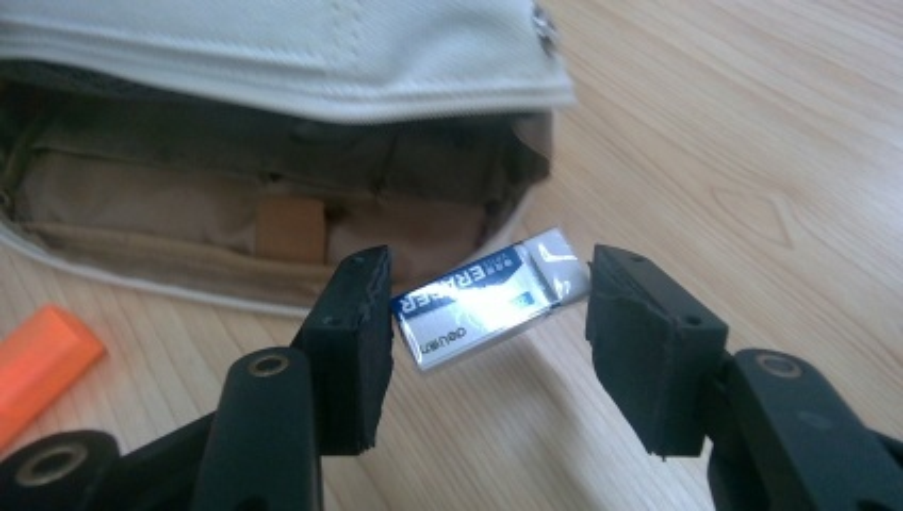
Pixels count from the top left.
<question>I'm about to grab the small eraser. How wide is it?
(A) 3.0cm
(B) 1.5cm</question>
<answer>(B)</answer>
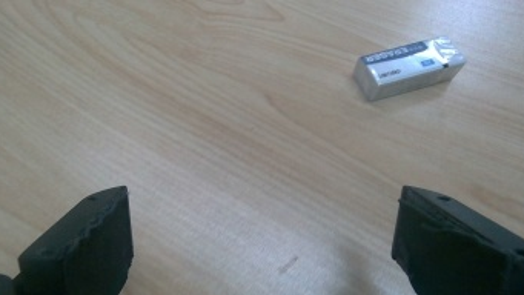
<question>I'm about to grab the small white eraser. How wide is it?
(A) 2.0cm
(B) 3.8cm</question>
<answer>(A)</answer>
